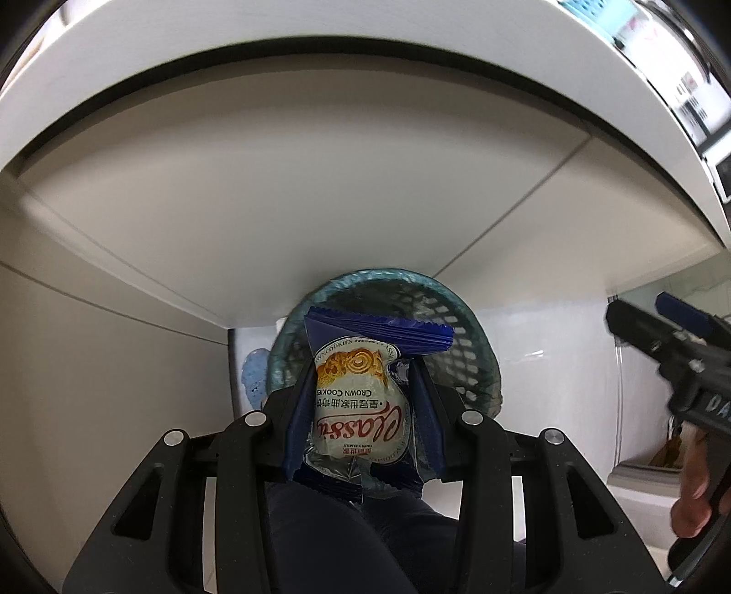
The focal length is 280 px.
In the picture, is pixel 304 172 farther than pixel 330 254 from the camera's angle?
No

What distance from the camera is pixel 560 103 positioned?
91 mm

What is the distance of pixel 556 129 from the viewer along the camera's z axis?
0.369ft

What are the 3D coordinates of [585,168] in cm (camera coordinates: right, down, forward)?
(16.6, -9.9, 14.3)

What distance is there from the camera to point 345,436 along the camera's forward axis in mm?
89

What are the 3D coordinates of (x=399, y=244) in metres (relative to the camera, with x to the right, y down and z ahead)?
(0.036, -0.056, 0.275)

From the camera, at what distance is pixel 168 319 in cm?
38.7

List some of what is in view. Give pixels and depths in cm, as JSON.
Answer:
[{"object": "cookie packet", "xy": [359, 411], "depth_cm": 9.1}]

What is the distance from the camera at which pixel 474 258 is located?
0.329m

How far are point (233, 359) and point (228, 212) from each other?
67.5cm

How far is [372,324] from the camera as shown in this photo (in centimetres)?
11.3

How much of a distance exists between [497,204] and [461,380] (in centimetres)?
25.6

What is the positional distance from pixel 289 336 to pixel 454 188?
0.230 metres

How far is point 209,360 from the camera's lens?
0.554 meters

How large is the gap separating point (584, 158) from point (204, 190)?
0.852ft

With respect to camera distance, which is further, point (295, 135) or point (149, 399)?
point (149, 399)

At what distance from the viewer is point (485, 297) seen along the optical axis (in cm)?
57.0
